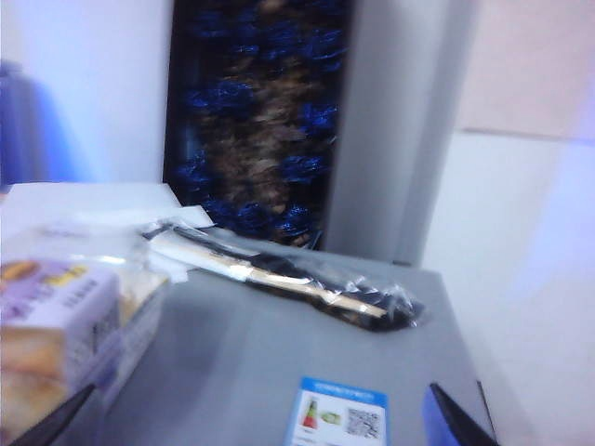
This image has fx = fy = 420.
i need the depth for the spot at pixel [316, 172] The spot at pixel [316, 172] is at a depth of 512mm.
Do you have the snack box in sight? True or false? true
